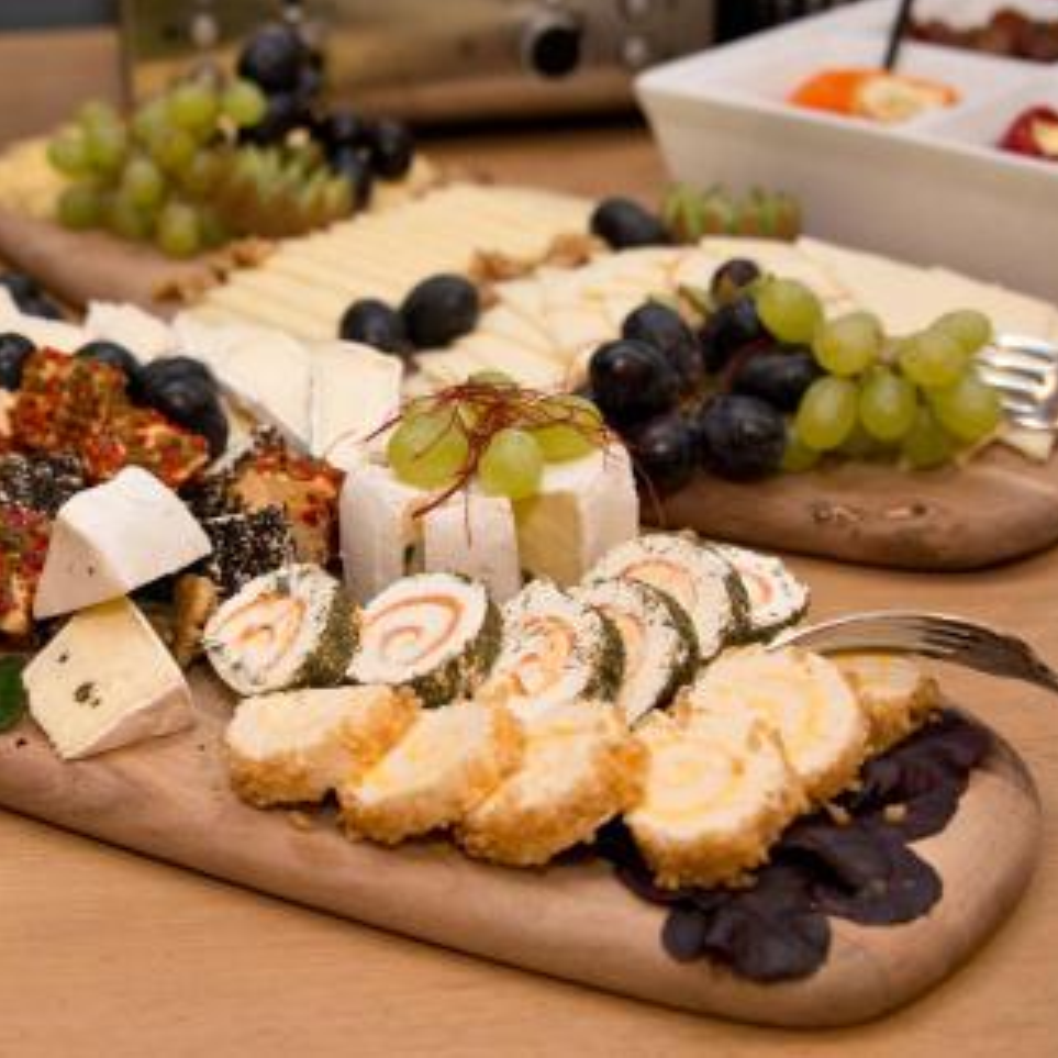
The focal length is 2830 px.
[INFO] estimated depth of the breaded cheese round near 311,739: 771 mm.
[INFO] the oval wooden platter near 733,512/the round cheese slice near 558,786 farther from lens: The oval wooden platter.
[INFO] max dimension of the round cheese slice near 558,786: 52 mm.
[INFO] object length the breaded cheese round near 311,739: 53 mm.
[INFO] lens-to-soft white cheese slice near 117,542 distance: 818 mm.
